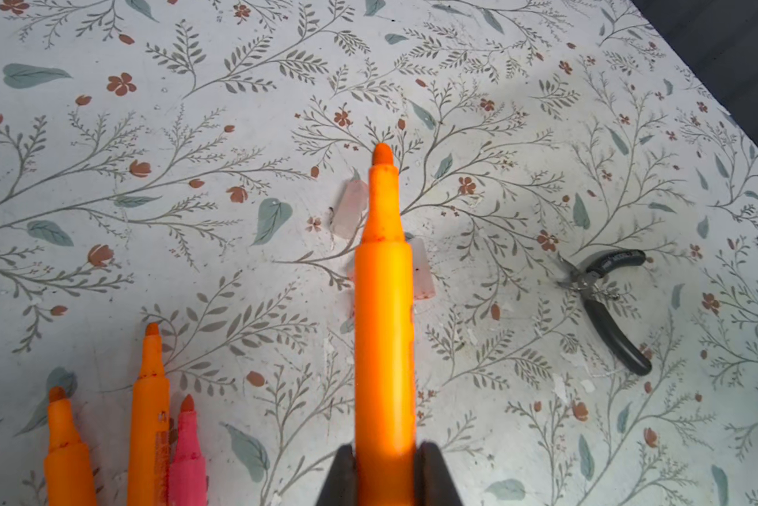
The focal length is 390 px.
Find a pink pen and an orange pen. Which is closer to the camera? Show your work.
Pink pen: pixel (187, 495), depth ≈ 16.4 cm
Orange pen: pixel (383, 255), depth ≈ 8.9 cm
Depths: 8.9 < 16.4
Answer: orange pen
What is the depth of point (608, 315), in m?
0.28
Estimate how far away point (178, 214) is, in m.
0.22
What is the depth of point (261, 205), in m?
0.24
